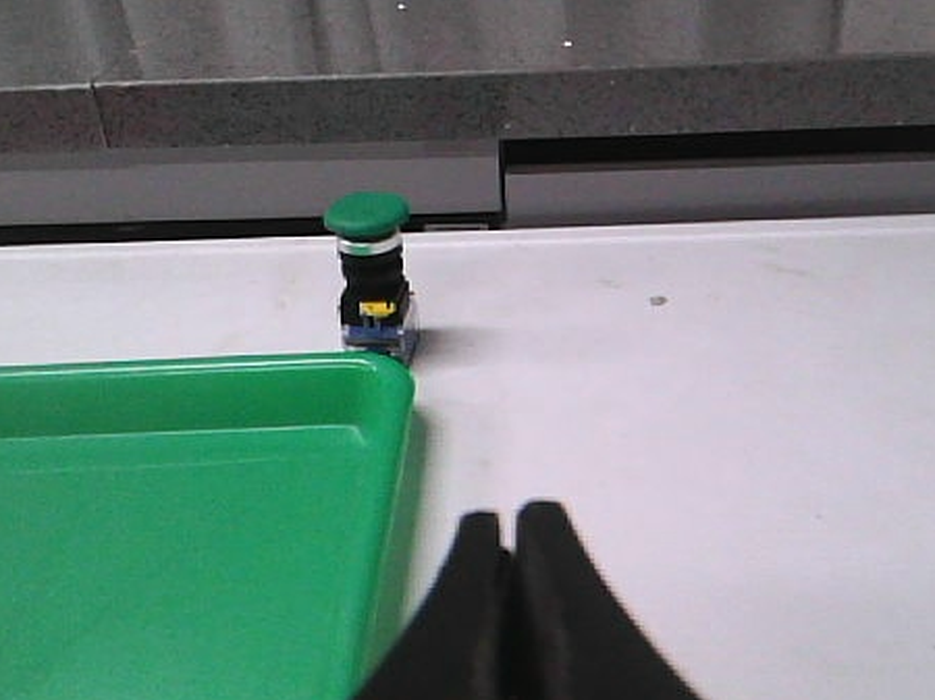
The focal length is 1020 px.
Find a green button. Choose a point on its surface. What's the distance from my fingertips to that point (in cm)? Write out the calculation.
Where the fingertips would meet: at (530, 587), depth ~ 11.7 cm
Green button: at (366, 214), depth ~ 45.0 cm
Ahead = object depth - fingertip depth = 45.0 - 11.7 = 33.3 cm
Right of the fingertips ~ -6.3 cm
Down from the fingertips ~ -7.2 cm
Distance = sqrt(ahead**2 + right**2 + down**2) = sqrt(33.3**2 + (-6.3)**2 + (-7.2)**2) = 34.6 cm
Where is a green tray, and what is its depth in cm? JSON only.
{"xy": [121, 570], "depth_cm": 37.0}
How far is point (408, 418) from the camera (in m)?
0.409
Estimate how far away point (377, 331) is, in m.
0.465
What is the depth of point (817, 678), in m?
0.314
